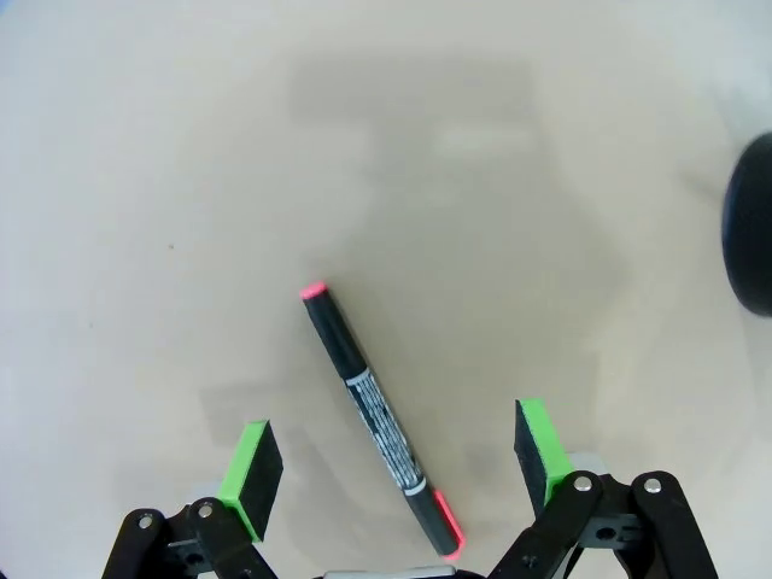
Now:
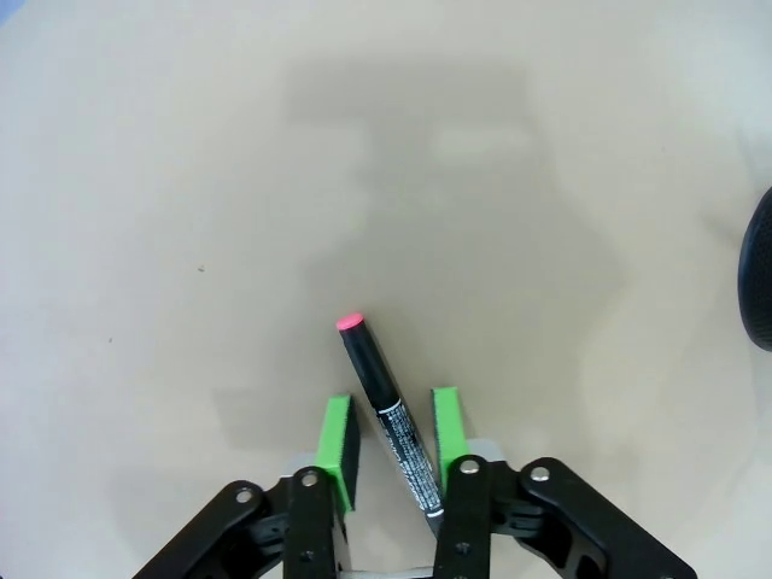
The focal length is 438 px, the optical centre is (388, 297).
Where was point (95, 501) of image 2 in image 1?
[87, 487]
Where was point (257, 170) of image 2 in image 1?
[221, 148]
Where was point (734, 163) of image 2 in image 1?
[708, 118]
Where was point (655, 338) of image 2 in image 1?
[635, 302]
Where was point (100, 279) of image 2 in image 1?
[81, 263]
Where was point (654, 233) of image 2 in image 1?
[625, 191]
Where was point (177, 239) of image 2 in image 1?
[150, 219]
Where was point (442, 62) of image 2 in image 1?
[393, 31]
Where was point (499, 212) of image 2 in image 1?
[459, 175]
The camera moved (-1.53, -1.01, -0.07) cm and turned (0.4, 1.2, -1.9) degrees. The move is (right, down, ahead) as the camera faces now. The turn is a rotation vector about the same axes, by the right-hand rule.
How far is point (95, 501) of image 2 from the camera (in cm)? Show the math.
In image 1: (87, 487)
Lens distortion: too large to triangulate
Estimated depth ~ 18.2 cm
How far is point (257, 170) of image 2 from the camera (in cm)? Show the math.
In image 1: (221, 148)
Lens distortion: too large to triangulate
Estimated depth ~ 13.6 cm
